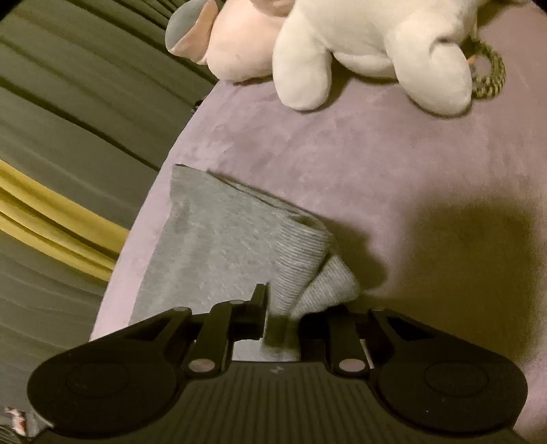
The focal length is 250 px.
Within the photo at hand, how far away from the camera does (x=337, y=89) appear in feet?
0.70

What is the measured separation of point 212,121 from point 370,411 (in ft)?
1.38

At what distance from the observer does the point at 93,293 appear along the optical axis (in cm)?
104.6

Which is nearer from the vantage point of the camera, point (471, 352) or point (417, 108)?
point (471, 352)

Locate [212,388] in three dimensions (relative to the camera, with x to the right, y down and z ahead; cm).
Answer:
(-1.5, 3.5, 4.8)

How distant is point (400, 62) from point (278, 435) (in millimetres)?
183

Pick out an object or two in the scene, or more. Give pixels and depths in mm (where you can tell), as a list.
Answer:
- braided ring (490, 78)
- blanket (392, 170): 150 mm

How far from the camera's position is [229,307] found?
91 mm

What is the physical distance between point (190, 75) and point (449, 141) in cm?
122.1

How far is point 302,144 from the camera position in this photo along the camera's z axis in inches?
8.50

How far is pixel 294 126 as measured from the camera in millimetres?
233

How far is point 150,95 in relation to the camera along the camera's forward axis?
3.014 ft

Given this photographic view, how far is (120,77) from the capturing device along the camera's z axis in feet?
2.60

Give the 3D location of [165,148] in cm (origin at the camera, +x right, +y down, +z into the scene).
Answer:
(-53.4, -39.5, 106.2)

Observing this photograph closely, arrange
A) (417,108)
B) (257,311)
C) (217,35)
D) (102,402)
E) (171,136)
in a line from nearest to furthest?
(102,402) < (257,311) < (417,108) < (217,35) < (171,136)

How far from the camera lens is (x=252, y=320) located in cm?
9.3

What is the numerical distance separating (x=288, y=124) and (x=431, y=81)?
15.2 centimetres

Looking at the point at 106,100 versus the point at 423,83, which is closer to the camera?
the point at 423,83
